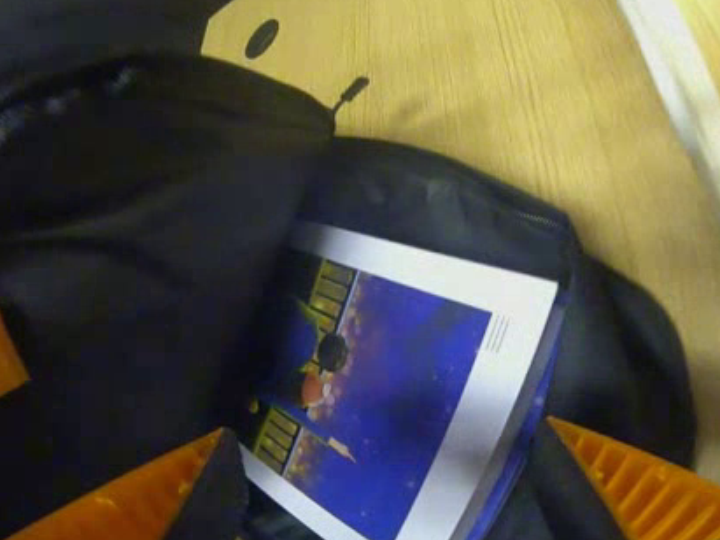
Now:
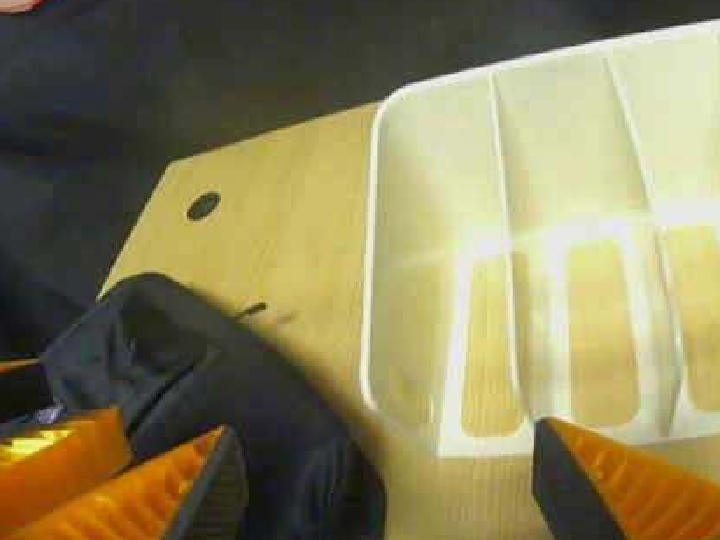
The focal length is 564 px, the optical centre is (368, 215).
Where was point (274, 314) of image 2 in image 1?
[403, 116]
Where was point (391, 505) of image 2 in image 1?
[680, 327]
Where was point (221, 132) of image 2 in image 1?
out of view
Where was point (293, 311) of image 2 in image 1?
[428, 102]
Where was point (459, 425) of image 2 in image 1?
out of view
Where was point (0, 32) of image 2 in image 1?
out of view
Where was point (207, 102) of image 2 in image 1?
out of view
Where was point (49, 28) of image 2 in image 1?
out of view
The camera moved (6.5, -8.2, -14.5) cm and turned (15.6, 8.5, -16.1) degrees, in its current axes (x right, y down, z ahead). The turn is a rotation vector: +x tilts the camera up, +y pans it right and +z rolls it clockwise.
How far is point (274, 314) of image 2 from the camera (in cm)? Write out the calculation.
Match in image 1: (403, 116)
Lens distortion: too large to triangulate
Depth ≈ 54.3 cm
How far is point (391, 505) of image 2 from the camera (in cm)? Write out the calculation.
Match in image 1: (680, 327)
Lens distortion: too large to triangulate
Depth ≈ 34.0 cm
